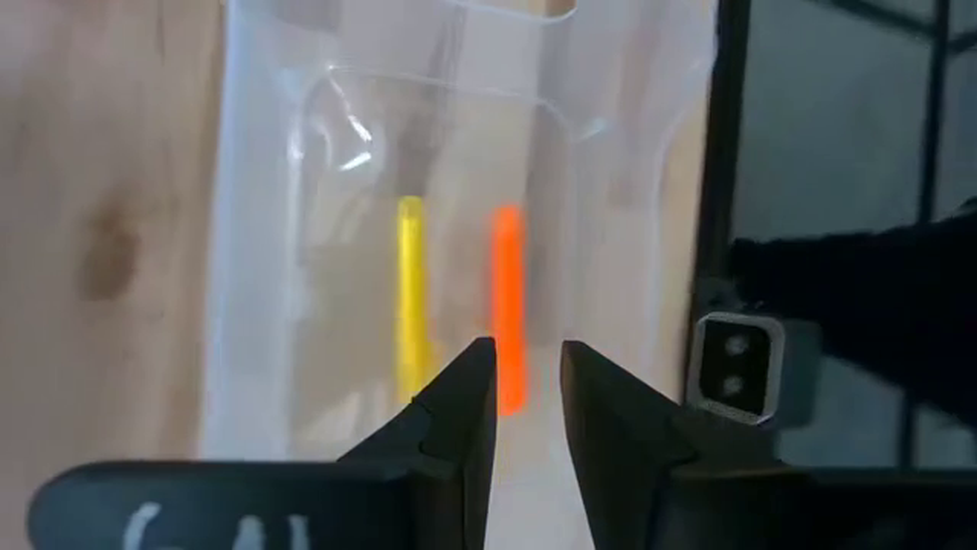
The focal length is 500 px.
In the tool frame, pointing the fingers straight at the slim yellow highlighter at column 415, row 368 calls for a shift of 4.2 cm left and 4.9 cm down.
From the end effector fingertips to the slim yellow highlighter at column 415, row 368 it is 10.5 cm.
